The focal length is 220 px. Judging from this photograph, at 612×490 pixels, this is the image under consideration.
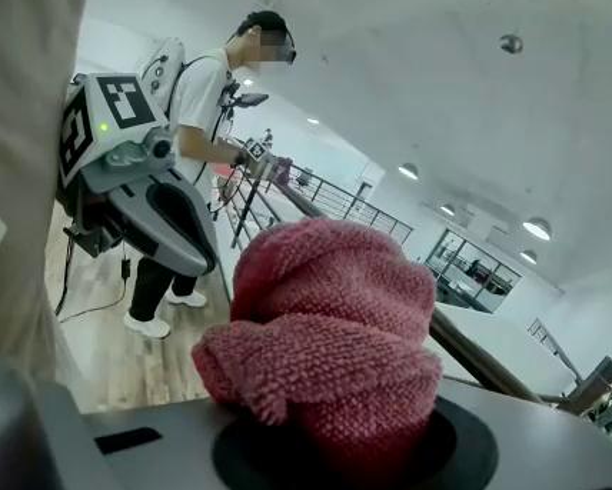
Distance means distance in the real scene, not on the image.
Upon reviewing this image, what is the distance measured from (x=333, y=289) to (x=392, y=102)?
18.712ft

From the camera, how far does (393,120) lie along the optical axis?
4.807m

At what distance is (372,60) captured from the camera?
11.263 ft

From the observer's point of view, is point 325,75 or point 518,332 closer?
point 518,332

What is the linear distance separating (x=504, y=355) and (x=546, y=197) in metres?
4.238

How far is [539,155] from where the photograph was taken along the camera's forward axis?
231.1 centimetres

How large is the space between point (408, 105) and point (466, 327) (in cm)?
466.5

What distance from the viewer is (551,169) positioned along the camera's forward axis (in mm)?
2280

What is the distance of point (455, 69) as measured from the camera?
2.397 m

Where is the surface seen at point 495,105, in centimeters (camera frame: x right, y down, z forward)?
(292.0, -243.1, 236.2)

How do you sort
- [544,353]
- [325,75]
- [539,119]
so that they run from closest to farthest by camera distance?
[544,353] < [539,119] < [325,75]

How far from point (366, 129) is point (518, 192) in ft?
14.081

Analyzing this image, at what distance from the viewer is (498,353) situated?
1.400 m

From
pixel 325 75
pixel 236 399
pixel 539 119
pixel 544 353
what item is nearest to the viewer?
pixel 236 399

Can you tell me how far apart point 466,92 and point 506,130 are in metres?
1.021

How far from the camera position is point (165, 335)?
1.361m

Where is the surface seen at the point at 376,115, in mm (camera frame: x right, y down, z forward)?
(1642, -3352, 4895)

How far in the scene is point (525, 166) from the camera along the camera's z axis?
2.814 m

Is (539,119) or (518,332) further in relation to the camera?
(539,119)

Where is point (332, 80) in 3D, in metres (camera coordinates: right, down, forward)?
(0.423, -3.774, 4.367)

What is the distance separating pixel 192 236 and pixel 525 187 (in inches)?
234.12

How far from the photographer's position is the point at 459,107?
3.049 m

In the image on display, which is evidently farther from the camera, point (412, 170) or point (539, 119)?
point (412, 170)
